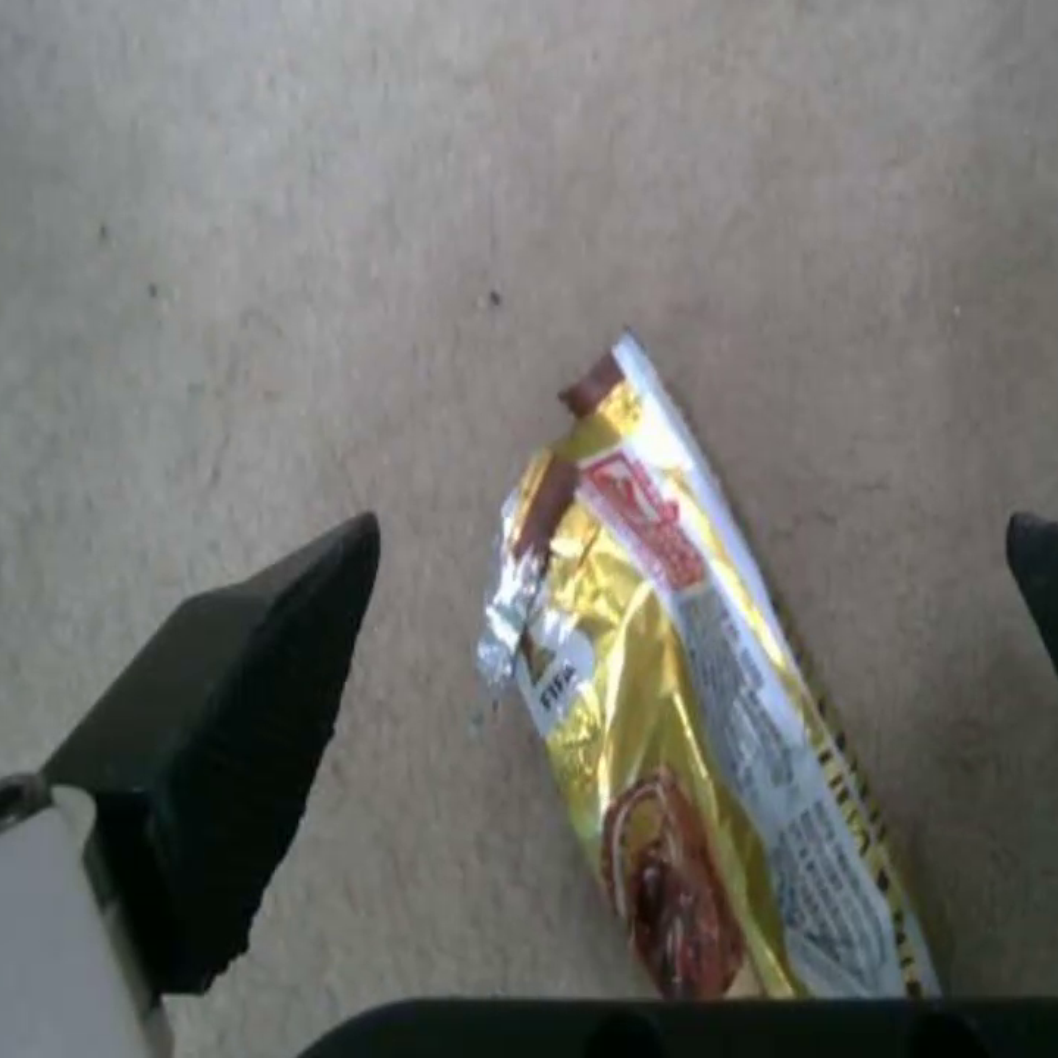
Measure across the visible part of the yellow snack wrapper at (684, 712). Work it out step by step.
True span ~ 6.1 cm
Edge pixels: (555, 776), (795, 658)
Span in the image = sqrt((795 - 555)**2 + (776 - 658)**2) = 267 px
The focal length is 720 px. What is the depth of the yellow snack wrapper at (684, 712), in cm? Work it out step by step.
Depth = focal length * true span / span in the image = 720 * 6.1 / 267 = 16.4 cm
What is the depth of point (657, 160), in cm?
20.3
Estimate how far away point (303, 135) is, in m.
0.205
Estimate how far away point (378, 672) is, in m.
0.181
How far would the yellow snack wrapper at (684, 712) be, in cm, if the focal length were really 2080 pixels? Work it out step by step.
Depth = focal length * true span / span in the image = 2080 * 6.1 / 267 = 47.5 cm
